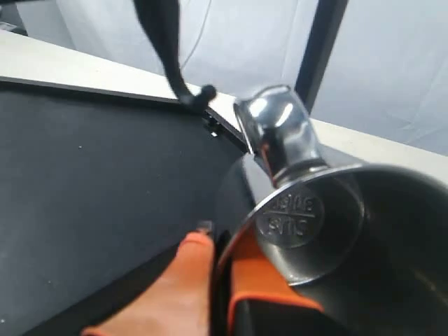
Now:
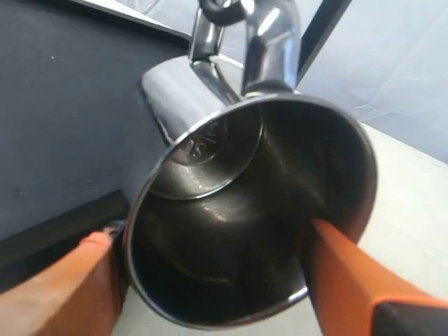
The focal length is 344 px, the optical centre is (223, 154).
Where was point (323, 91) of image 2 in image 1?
[359, 118]
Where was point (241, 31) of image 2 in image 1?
[264, 76]
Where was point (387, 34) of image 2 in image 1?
[413, 52]
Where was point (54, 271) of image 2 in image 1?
on the gripper
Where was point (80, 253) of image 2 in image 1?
on the gripper
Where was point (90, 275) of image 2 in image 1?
on the gripper
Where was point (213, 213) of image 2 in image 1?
hidden
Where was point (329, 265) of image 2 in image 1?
on the gripper
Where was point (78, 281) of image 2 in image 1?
on the gripper
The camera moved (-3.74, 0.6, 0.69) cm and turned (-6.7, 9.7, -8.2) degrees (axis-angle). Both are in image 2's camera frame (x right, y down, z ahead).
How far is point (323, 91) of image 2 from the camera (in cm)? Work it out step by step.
In image 1: (359, 118)
Lens distortion: small
Corrected for the turn = (359, 118) rotated by (6.7, -9.7, 8.2) degrees = (303, 95)
Shift in x = 303 - 323 = -20 px
Pixels from centre = 303 - 223 = 80 px
Depth = (focal length * move right - pixels from centre * move ahead) / shift = (344 * (-3.74) - 80 * 0.69) / (-20) = (-1286.56 - 55.2) / (-20) = -1341.76 / (-20) = 67.1 cm
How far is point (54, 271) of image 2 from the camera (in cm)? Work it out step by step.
In image 1: it moves with the camera, so can't triangulate
Depth: about 8.1 cm
